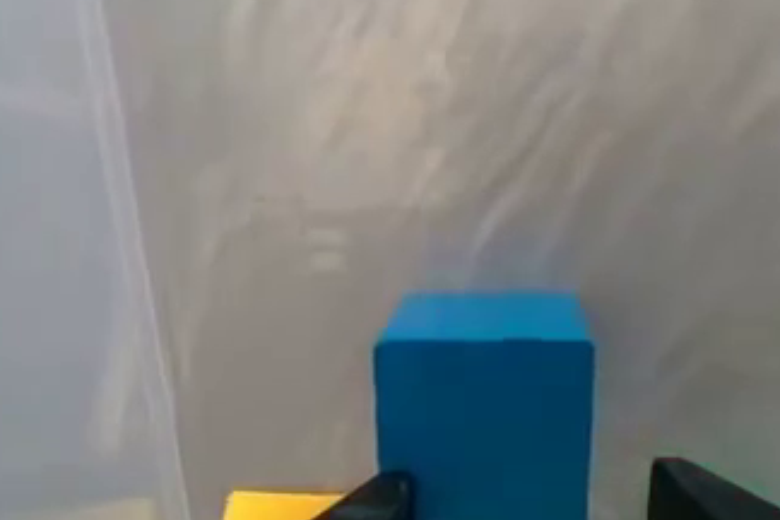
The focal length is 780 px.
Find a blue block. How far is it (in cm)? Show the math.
Location: (482, 355)
Opposite edges: (376, 415), (591, 415)
Size in the image = 591 - 376 = 215 px
Actual size: about 2.9 cm
Distance = focal length * actual size / size in the image = 780 * 2.9 / 215 = 10.5 cm
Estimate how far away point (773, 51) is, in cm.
11.8
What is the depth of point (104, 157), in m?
0.132
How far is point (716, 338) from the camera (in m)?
0.133
